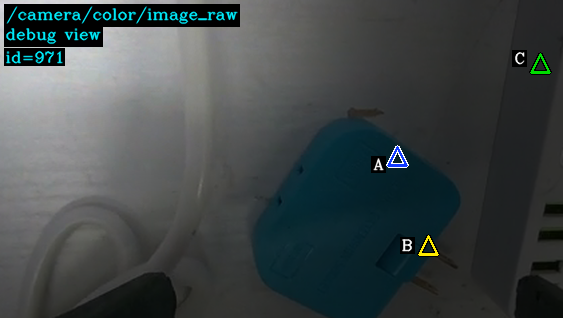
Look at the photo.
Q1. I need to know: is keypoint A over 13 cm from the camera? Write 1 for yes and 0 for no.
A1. 1

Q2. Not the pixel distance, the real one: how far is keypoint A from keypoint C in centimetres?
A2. 5.5 cm.

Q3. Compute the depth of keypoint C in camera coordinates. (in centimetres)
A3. 17.9 cm.

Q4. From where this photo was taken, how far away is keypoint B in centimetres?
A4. 19.8 cm.

